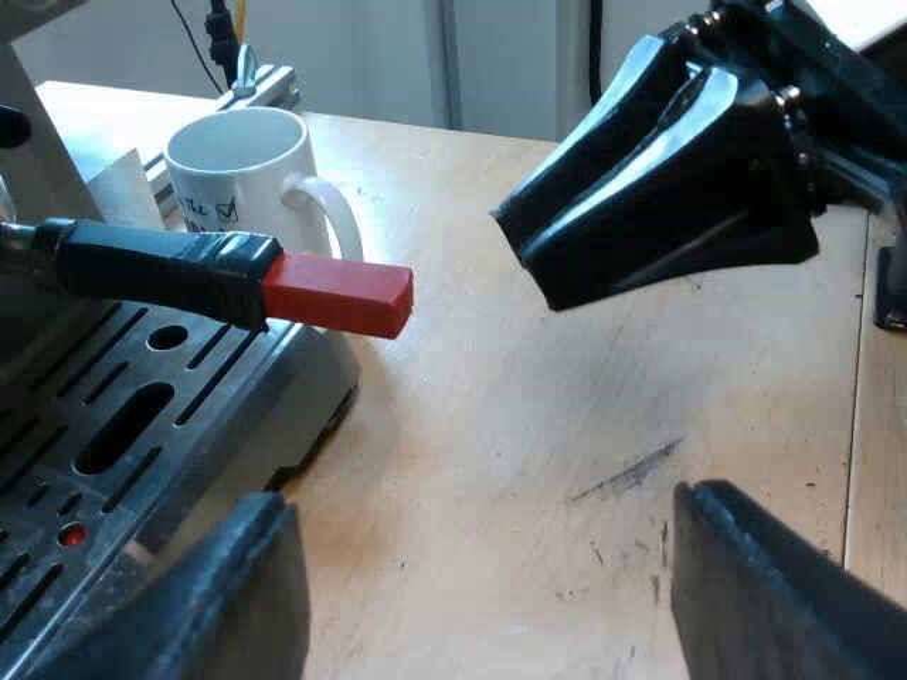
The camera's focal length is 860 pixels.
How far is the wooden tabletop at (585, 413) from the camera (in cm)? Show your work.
Actual span ≈ 24.6 cm
Edges: (358, 399), (851, 431)
Span in the image = √((851 - 358)² + (431 - 399)²) = 494 px
Distance = focal length · actual span / span in the image = 860 · 24.6 / 494 = 42.8 cm
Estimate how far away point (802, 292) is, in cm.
50.1
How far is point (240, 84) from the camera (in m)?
0.682
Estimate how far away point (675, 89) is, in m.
0.257
